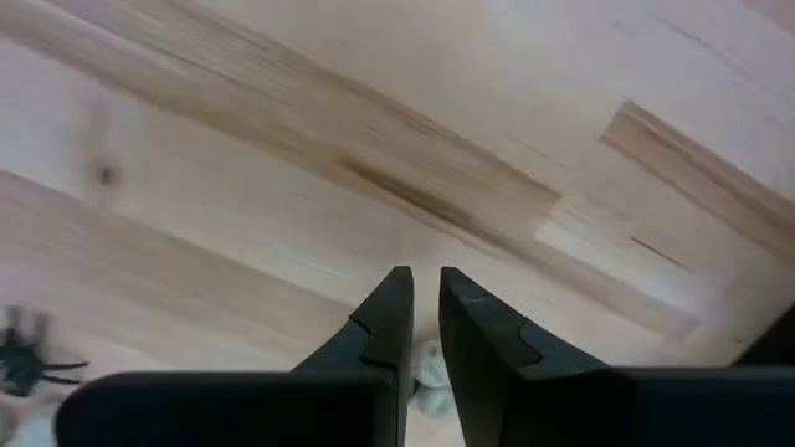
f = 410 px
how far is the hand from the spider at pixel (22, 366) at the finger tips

12.4 centimeters

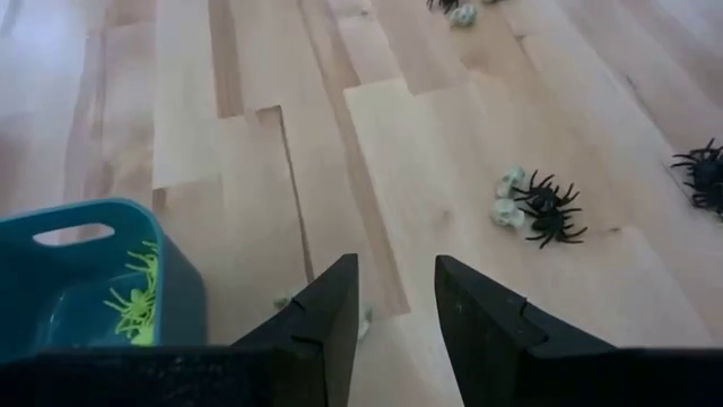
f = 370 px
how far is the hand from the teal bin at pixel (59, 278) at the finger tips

18.0 centimeters

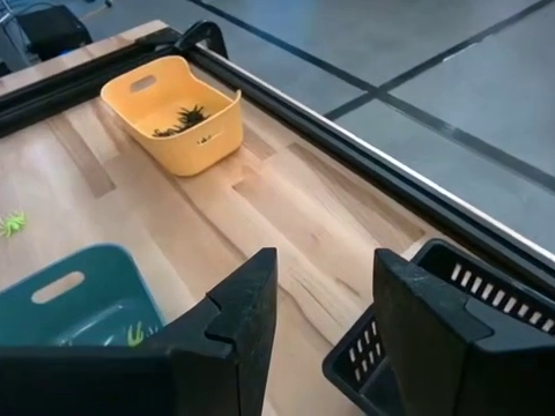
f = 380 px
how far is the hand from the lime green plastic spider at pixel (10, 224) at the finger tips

38.5 centimeters

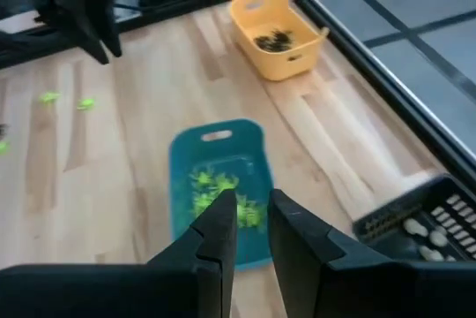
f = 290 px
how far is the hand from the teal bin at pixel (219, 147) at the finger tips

23.5 centimeters

